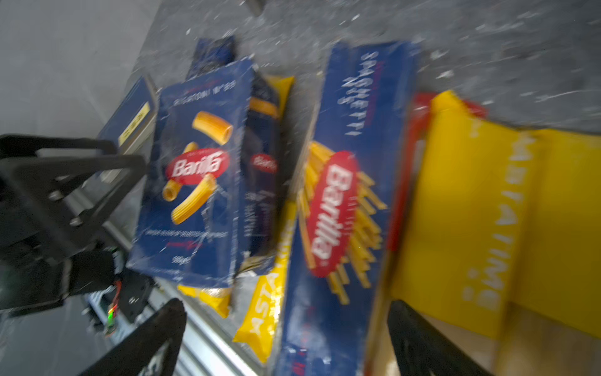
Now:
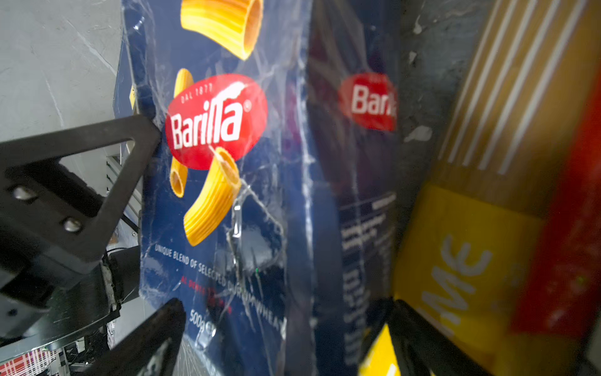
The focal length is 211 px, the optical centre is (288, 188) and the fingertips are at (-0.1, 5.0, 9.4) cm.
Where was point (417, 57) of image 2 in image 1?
[289, 152]
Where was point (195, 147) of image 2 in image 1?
[191, 174]
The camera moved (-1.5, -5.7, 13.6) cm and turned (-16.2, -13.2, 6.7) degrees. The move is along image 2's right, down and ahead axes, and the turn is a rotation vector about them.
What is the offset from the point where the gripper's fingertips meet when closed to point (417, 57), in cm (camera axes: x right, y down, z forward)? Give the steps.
Same point in image 1: (289, 152)
Lens distortion: small
With the camera's turn undone = (289, 152) rotated by (16.2, 13.2, -6.7) degrees = (333, 81)
Parallax in x = 333 - 417 = -84 px
Pixels from centre = 333 - 288 = 45 px
Depth = (focal length * move right - pixels from centre * move ahead) / parallax = (211 * (-1.5) - 45 * 13.6) / (-84) = (-316.5 - 612) / (-84) = -928.5 / (-84) = 11.1 cm
Right of the camera ~ 6.9 cm
Down from the camera ~ -6.5 cm
From the fingertips = (right, down, depth) - fingertips = (6.9, -6.5, 11.1) - (-0.1, 5.0, 9.4) = (7.0, -11.5, 1.7) cm
Would the fingertips close on that exact spot? no
